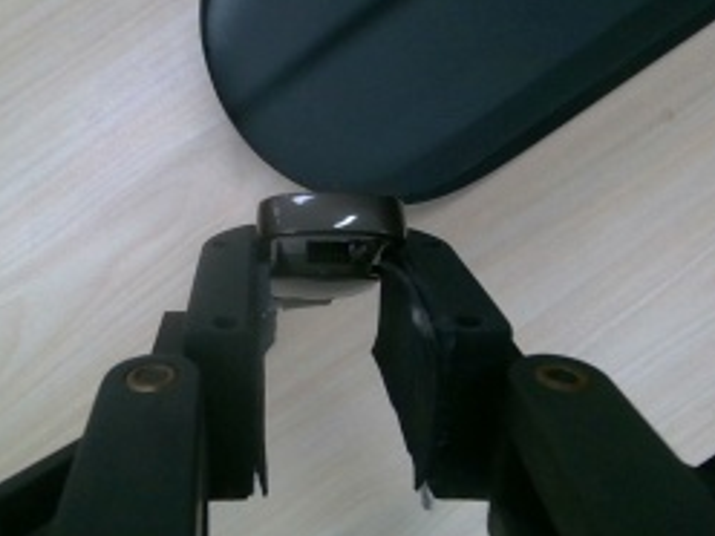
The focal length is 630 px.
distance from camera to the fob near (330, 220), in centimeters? 9.6 cm or so.
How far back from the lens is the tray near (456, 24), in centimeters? It's about 28.2 cm away.
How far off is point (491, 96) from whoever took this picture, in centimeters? Roughly 29.1 cm.
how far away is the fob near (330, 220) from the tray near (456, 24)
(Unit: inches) Around 8.6 in.
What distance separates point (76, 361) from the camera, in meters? Looks like 0.275 m.
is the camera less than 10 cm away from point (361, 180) No.
